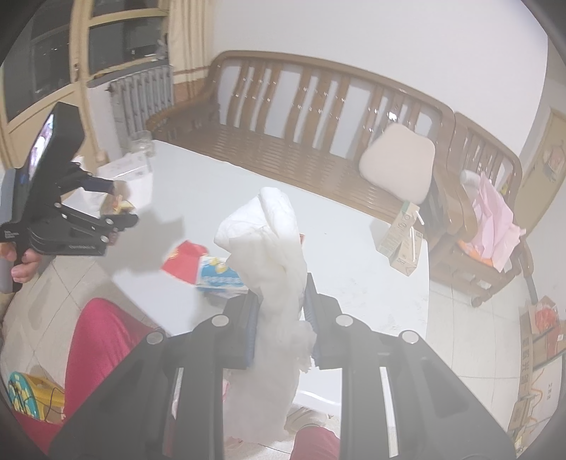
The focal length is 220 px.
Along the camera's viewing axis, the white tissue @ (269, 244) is 4 in out.
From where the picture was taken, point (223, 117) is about 59 in away.
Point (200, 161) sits 26 in from the camera.
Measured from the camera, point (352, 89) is 43 in away.
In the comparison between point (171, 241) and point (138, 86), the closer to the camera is point (171, 241).
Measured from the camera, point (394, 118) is 42 in away.
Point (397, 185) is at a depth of 40 in.
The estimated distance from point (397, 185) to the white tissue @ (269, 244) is 44 in.
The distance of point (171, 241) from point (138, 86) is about 46 in.
